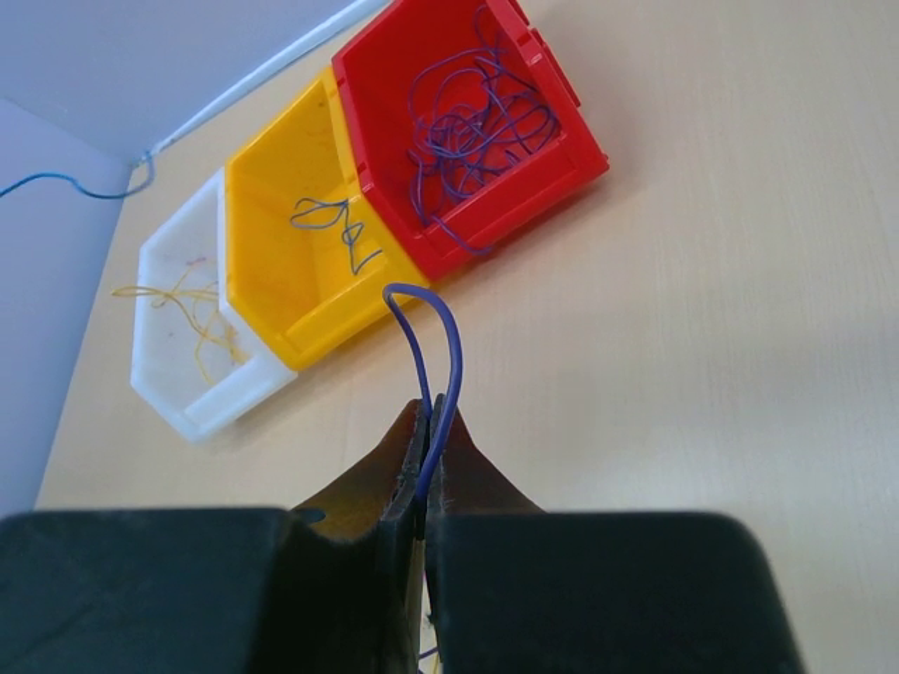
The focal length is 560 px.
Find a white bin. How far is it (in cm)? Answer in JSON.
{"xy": [166, 375], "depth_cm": 42.3}
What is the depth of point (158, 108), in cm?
72.0
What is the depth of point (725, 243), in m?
0.27
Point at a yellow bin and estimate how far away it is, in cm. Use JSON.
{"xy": [295, 246], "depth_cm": 43.5}
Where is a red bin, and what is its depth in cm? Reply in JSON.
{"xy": [416, 34], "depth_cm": 37.4}
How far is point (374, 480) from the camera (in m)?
0.09
